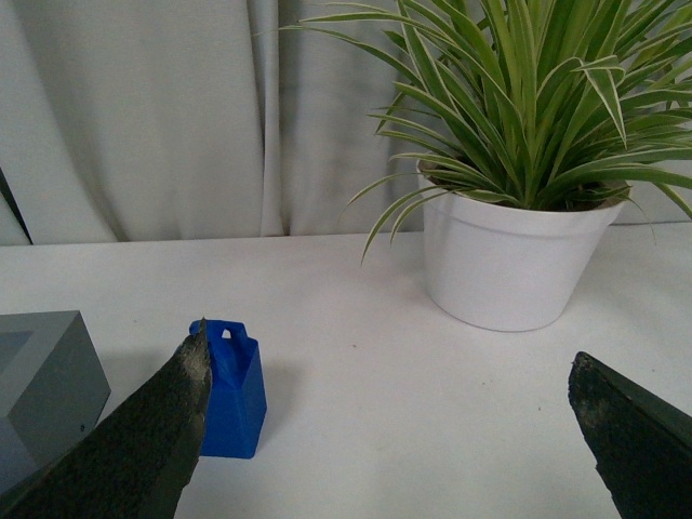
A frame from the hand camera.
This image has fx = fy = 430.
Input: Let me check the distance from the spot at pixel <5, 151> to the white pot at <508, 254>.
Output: 54 centimetres
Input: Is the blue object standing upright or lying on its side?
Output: The blue object is standing upright.
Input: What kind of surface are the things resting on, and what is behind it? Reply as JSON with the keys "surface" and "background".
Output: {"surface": "flat white tabletop", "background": "light grey curtain"}
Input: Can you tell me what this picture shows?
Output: A leafy green-and-cream striped plant in a white pot stands on a white surface with a small blue carton-shaped object and a grey blocky object, in front of a pale curtain, with two dark gripper fingers reaching in from the bottom.
